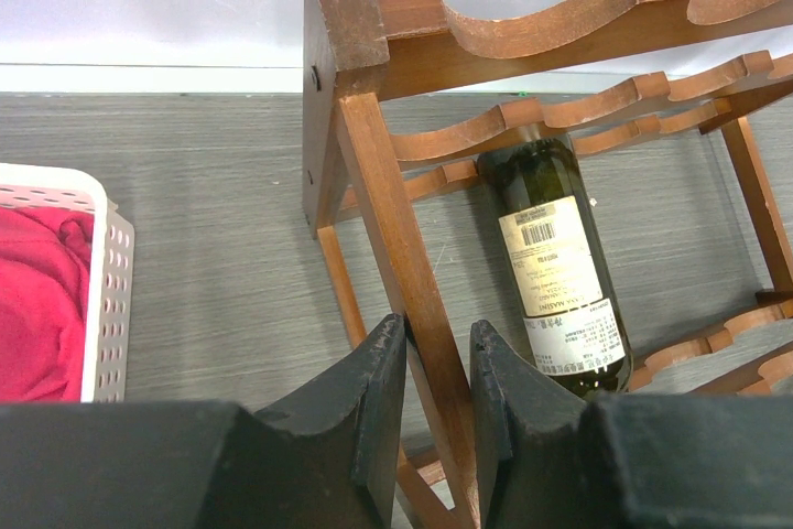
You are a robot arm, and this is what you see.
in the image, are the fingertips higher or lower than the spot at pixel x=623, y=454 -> Higher.
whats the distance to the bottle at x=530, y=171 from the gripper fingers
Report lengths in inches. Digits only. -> 9
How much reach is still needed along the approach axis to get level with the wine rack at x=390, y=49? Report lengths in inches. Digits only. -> 2
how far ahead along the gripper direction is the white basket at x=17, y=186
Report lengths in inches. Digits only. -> 5
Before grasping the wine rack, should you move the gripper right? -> Nope.
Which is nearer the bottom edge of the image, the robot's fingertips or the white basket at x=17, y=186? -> The robot's fingertips.
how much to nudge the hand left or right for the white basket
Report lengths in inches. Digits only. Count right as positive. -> -9
